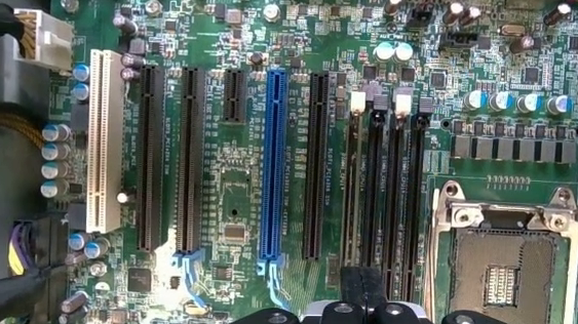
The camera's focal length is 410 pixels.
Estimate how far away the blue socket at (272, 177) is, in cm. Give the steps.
Actual size: about 9.1 cm
Endpoints: (269, 261), (278, 68)
Size in the image = sqrt((278 - 269)^2 + (261 - 68)^2) = 193 px
Depth = focal length * actual size / size in the image = 410 * 9.1 / 193 = 19.3 cm
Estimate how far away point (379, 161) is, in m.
0.196
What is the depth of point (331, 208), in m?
0.200
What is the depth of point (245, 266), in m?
0.202
